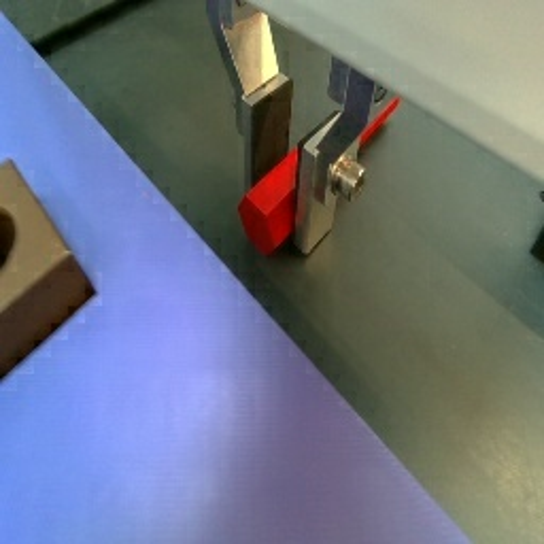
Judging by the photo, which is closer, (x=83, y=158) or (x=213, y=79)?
(x=83, y=158)

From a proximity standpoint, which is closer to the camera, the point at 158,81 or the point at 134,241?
the point at 134,241

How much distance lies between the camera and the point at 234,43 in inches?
4.61

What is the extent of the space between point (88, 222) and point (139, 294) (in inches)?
0.89

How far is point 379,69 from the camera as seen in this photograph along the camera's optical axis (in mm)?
65

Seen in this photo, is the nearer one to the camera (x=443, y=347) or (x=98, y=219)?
(x=98, y=219)

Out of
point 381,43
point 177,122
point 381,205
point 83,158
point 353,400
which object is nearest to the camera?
point 381,43

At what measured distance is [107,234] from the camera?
7.9cm

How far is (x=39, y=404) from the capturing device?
0.06 metres

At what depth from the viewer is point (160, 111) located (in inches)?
7.47

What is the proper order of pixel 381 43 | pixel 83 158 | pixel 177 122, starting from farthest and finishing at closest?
1. pixel 177 122
2. pixel 83 158
3. pixel 381 43

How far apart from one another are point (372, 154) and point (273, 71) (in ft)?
0.22

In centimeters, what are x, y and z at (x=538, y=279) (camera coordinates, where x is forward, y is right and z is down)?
(13.7, 11.4, 0.2)

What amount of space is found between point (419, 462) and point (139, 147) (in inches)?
6.56

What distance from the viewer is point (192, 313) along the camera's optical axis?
70 mm

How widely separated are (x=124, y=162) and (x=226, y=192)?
0.241 ft

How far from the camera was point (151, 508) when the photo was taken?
5.4 cm

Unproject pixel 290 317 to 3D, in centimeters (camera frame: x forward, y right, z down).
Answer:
(13.1, 1.0, 1.3)

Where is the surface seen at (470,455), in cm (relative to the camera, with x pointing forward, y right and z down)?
(10.8, 6.7, 4.4)

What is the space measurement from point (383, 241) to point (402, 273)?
14mm

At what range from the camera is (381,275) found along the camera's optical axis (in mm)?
139

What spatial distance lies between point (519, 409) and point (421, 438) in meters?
0.04

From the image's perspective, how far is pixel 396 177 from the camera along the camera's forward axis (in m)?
0.16
